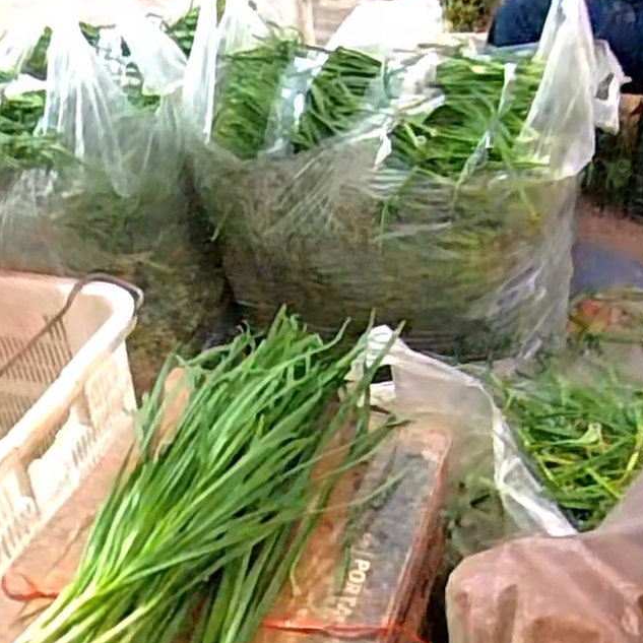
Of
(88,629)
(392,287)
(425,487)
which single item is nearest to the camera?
(88,629)

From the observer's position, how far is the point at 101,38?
1.399m

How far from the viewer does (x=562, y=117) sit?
0.935m

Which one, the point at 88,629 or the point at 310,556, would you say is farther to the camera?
the point at 310,556

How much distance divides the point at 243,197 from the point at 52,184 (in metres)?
0.253

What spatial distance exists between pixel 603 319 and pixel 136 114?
0.947 m

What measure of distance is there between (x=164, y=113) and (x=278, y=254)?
250 millimetres

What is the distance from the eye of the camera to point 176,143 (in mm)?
1045

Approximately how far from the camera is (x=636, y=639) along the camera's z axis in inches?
11.06

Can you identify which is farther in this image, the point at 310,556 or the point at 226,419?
the point at 226,419

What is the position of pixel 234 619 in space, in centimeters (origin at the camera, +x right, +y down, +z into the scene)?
(-6.7, 22.7, 56.6)

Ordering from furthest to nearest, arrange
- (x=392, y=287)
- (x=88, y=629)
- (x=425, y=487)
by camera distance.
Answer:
(x=392, y=287)
(x=425, y=487)
(x=88, y=629)

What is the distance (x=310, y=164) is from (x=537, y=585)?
31.79 inches

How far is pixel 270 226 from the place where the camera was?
107.3 centimetres

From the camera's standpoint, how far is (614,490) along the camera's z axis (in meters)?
0.820

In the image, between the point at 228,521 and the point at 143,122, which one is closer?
the point at 228,521

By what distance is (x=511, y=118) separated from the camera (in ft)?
3.355

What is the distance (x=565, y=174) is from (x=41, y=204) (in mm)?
674

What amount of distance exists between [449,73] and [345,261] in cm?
30.6

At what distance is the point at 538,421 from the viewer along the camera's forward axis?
922mm

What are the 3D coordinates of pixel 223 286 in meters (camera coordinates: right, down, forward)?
(-0.151, -0.053, 1.164)

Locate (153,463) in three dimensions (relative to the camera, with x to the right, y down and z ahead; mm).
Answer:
(-149, 127, 663)

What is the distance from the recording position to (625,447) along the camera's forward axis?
85.5 centimetres
